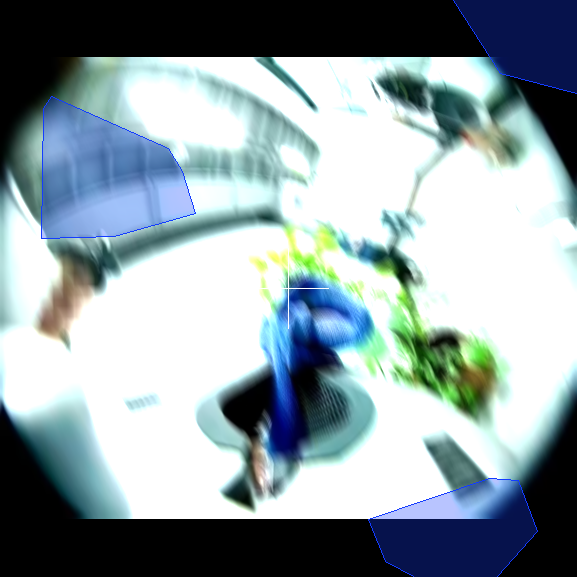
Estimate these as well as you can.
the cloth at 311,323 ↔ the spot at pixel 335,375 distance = 1.4 in
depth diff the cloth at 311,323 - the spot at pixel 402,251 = -124.1 in
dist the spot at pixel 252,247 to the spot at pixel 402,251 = 160.9 in
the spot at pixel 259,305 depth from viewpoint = 43.7 in
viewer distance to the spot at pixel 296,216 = 132.8 in
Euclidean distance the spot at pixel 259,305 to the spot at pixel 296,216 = 121.2 in
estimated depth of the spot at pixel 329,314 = 3.6 in
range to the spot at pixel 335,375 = 2.8 in
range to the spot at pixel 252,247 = 78.0 in
